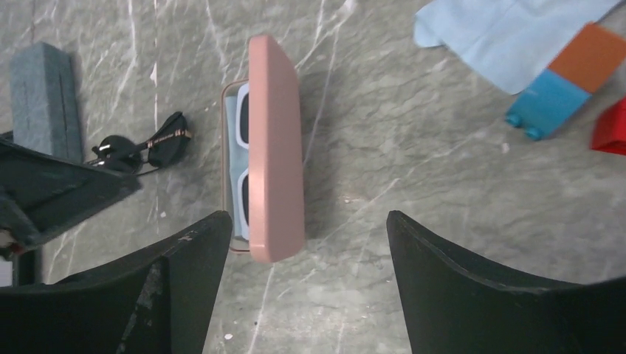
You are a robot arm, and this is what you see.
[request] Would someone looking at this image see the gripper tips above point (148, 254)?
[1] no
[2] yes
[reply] [2] yes
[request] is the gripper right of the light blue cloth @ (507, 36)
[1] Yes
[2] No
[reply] [2] No
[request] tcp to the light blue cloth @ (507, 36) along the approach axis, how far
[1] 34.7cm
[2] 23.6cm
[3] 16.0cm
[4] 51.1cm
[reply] [3] 16.0cm
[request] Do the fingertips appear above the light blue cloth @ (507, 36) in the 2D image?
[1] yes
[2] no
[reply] [2] no
